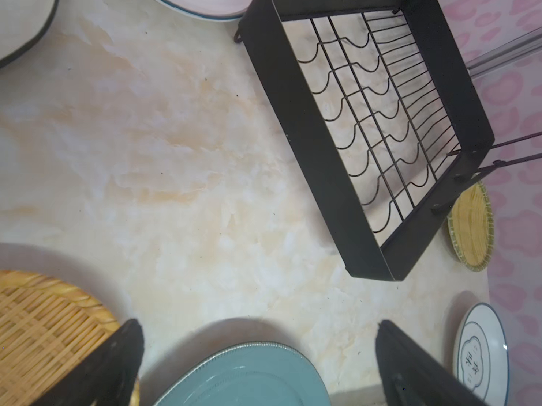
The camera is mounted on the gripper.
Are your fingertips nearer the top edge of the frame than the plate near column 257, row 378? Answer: Yes.
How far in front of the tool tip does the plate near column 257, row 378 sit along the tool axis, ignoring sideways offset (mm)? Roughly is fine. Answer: The forward distance from the fingertips along the tool axis to the plate near column 257, row 378 is 75 mm.
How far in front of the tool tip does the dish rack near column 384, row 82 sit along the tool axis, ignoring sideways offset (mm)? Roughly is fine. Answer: The forward distance from the fingertips along the tool axis to the dish rack near column 384, row 82 is 371 mm.
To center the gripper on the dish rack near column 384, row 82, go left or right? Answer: Horizontally, the dish rack near column 384, row 82 is offset from the gripper to the right.
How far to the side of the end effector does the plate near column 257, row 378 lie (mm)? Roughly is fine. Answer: The lateral shift required before the jaws line up with the plate near column 257, row 378 is 3 mm right.
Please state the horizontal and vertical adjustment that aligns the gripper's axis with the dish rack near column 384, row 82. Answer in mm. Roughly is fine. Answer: In gripper coordinates, pointing the fingers straight at the dish rack near column 384, row 82 calls for a shift of 214 mm right and 61 mm up.
